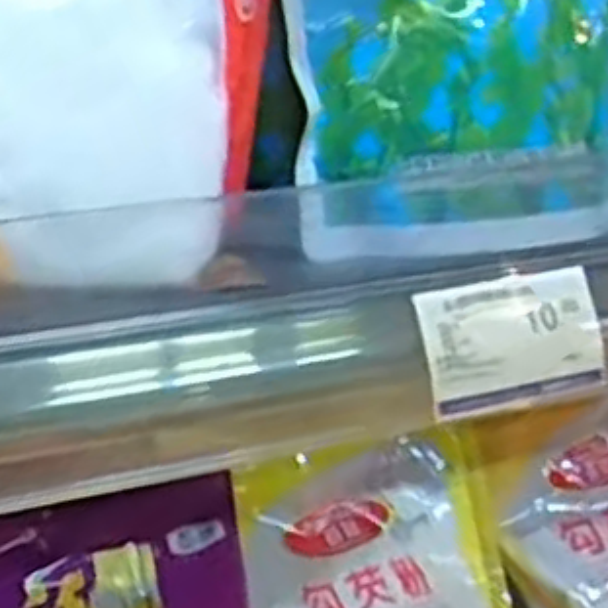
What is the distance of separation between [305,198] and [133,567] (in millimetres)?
193

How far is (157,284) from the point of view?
0.353 metres

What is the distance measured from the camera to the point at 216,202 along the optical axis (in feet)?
1.169

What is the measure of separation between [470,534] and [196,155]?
11.25 inches

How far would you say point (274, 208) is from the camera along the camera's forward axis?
0.391m

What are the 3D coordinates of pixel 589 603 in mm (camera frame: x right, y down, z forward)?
(130, 137, 564)

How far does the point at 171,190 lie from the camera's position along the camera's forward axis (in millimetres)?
349

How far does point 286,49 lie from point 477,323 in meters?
0.109

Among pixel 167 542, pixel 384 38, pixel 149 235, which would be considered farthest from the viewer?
pixel 167 542

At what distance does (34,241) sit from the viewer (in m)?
0.337

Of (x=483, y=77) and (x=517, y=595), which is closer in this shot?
(x=483, y=77)

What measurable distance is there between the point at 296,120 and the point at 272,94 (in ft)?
0.042

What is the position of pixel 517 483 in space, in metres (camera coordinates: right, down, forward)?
(0.100, 0.085, 0.572)

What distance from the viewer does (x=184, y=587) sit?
496 mm

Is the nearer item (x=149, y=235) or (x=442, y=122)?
(x=149, y=235)

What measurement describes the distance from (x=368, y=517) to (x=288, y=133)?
22.2 cm

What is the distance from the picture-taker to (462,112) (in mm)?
389

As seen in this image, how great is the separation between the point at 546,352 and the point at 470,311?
3.2 centimetres

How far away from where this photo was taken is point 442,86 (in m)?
0.388

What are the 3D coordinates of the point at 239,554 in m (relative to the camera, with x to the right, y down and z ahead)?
(-0.028, 0.108, 0.510)

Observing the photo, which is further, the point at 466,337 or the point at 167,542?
the point at 167,542

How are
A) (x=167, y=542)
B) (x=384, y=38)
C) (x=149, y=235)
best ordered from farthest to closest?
(x=167, y=542)
(x=384, y=38)
(x=149, y=235)

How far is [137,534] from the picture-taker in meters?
0.502
